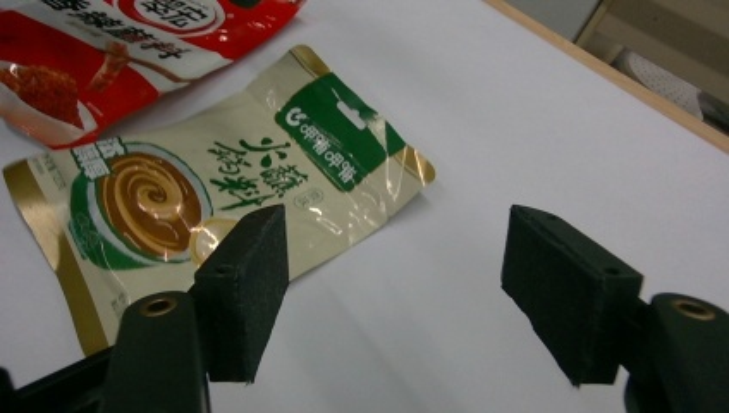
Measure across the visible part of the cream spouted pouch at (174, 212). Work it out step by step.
Real span: about 17.6 cm
Edges: (50, 264), (390, 123)
Apparent span = sqrt((390 - 50)^2 + (264 - 123)^2) = 368 px
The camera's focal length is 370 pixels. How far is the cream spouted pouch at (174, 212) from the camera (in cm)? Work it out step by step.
Depth = focal length * real span / apparent span = 370 * 17.6 / 368 = 17.7 cm
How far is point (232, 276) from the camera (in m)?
0.07
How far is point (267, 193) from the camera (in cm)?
19.2
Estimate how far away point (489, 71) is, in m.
0.33
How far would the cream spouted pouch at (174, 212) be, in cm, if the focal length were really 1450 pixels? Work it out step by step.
Depth = focal length * real span / apparent span = 1450 * 17.6 / 368 = 69.3 cm
